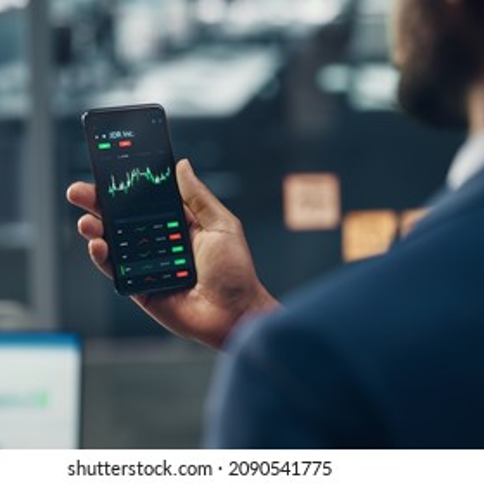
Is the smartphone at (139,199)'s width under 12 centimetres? yes
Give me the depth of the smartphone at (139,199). 144 centimetres
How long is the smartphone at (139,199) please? 15 centimetres
